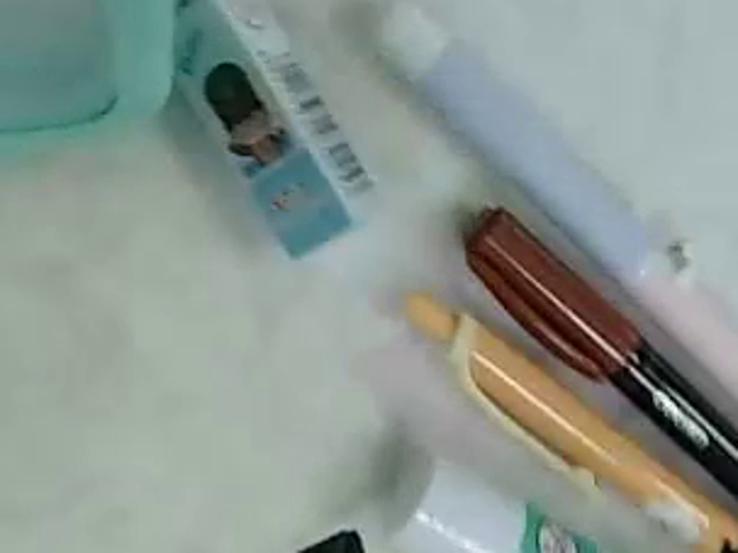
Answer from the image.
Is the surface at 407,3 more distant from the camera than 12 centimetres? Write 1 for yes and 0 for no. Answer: 1
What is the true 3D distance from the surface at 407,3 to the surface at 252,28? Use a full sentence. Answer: The segment joining the surface at 407,3 and the surface at 252,28 has a length of 3.6 centimetres.
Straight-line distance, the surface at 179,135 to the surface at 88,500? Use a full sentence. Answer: The distance from the surface at 179,135 to the surface at 88,500 is 7.8 centimetres.
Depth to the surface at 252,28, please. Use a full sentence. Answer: The depth of the surface at 252,28 is 22.7 centimetres.
